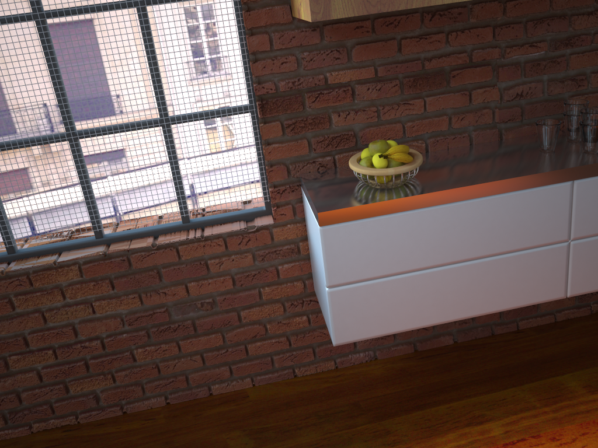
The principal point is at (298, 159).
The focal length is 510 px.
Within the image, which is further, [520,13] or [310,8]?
[520,13]

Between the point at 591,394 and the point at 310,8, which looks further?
the point at 591,394

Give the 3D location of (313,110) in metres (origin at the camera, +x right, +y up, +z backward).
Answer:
(0.05, 0.17, -1.76)

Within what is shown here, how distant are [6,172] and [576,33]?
16.1 ft

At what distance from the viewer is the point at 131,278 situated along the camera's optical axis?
6.03 ft

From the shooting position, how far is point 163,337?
193 centimetres

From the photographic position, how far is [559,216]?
163cm

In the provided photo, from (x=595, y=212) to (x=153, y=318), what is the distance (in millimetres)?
1565

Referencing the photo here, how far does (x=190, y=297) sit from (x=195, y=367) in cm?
30

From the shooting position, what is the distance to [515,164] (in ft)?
5.44

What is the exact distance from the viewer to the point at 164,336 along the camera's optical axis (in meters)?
1.93

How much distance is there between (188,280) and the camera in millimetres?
1885

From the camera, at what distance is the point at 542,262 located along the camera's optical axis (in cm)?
168

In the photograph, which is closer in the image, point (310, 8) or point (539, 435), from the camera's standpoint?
point (310, 8)

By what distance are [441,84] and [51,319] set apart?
1.62 meters

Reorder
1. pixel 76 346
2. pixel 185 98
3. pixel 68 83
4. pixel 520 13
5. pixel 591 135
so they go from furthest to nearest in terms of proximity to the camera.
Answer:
1. pixel 185 98
2. pixel 68 83
3. pixel 76 346
4. pixel 520 13
5. pixel 591 135

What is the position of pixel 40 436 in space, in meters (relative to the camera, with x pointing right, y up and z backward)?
(-0.98, -1.05, -1.95)

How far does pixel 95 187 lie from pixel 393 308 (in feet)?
14.1

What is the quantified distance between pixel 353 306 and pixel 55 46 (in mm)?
4239

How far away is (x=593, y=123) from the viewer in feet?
5.29

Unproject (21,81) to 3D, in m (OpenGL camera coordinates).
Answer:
(-2.56, 0.72, -4.74)

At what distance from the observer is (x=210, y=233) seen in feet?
6.04

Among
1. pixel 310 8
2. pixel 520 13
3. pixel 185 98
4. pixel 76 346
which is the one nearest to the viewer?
pixel 310 8
